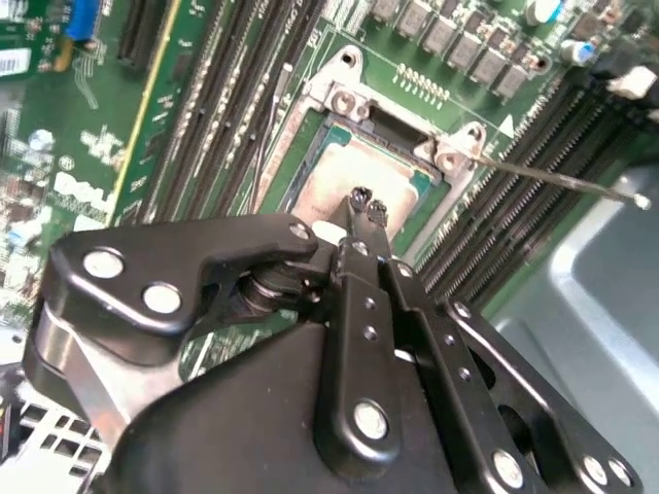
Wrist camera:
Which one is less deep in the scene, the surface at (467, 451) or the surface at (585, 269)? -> surface at (467, 451)
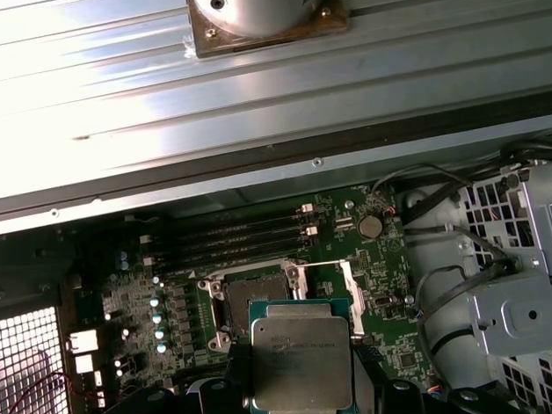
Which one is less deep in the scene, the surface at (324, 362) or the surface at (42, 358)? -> surface at (324, 362)
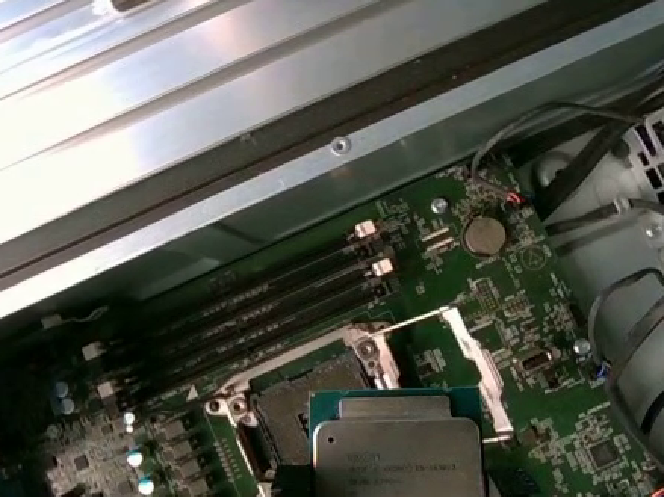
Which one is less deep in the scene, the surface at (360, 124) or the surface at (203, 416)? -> surface at (360, 124)
